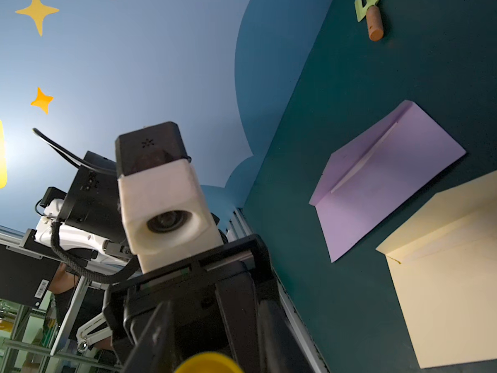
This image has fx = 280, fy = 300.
If y coordinates were measured upward from the bottom edge of the photo, which of the cream envelope at (496, 257) or the purple envelope at (380, 168) would have the larger y?
The purple envelope

Which of the cream envelope at (496, 257) or the purple envelope at (380, 168) survives longer if the picture is cropped downward from its top?
The cream envelope

To reach the cream envelope at (496, 257) from the image centre, should the gripper move away from or towards the image's right edge?
Towards

To make the cream envelope at (496, 257) as far from the camera as the purple envelope at (380, 168), which way would the cream envelope at (496, 257) need to move, away from the camera or toward the camera?
Away from the camera

If a fog effect that thickens with distance were added to this image, which of the purple envelope at (380, 168) or the cream envelope at (496, 257) would stay more clearly visible?
The cream envelope

Which side should I shove the cream envelope at (496, 257) from, left or right, so it slides out of the frame across the more distant side edge?
Right

